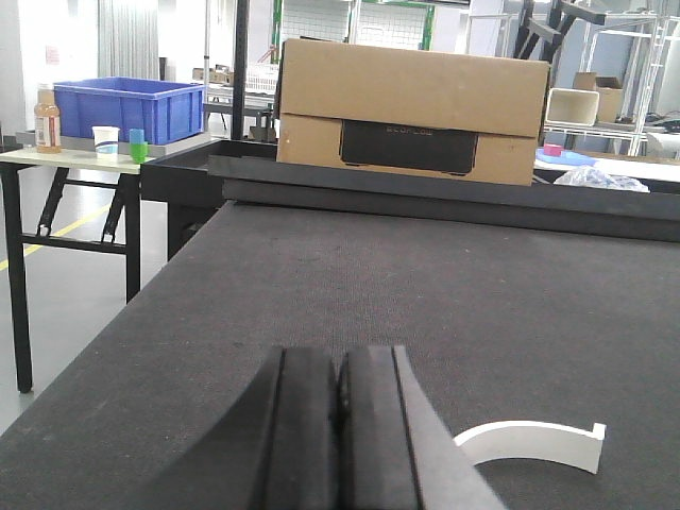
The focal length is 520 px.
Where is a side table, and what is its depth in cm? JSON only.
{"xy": [64, 159], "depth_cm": 133.7}
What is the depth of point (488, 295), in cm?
62.6
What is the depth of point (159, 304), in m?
0.536
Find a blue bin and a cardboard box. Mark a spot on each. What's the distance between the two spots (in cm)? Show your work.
Blue bin: at (128, 109), depth ≈ 141.6 cm
Cardboard box: at (414, 106), depth ≈ 90.4 cm
Offset across the image ≈ 69.5 cm
Depth offset = 141.6 - 90.4 = 51.2 cm
Straight-line distance = √(offset across the image² + depth offset²) = √(69.5² + 51.2²) = 86.3 cm
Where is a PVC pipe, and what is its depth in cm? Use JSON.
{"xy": [531, 436], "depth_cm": 35.5}
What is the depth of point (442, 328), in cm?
53.3
